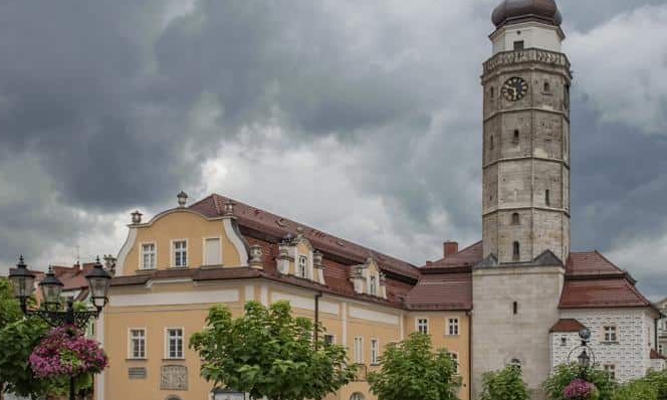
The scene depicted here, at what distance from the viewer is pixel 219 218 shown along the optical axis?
53.0m

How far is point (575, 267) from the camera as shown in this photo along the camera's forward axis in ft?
222

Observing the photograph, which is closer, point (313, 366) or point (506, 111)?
point (313, 366)

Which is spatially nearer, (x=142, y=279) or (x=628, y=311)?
(x=142, y=279)

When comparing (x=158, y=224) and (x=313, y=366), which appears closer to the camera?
(x=313, y=366)

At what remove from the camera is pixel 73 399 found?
77.8 feet

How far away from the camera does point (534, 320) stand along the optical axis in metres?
65.8

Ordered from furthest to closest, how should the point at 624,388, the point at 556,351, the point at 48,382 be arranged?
the point at 556,351
the point at 624,388
the point at 48,382

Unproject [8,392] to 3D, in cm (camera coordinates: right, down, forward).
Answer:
(-828, 489, 2712)

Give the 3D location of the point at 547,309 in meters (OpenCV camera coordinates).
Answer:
(13.48, 6.85, 65.49)

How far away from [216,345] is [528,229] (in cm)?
4013

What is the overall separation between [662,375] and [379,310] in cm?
1808

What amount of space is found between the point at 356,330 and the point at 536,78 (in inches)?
816

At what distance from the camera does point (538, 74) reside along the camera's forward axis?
2658 inches

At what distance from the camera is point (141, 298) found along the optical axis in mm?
54228

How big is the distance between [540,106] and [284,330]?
4223 cm

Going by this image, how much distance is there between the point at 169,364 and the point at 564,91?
32.6m

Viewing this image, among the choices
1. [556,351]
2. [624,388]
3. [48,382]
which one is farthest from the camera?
[556,351]

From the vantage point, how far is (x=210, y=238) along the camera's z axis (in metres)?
53.4

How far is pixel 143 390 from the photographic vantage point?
5327cm

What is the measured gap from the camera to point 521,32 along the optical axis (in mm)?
69102

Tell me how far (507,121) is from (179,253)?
24720mm

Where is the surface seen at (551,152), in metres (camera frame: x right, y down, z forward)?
(14.13, -3.08, 67.00)
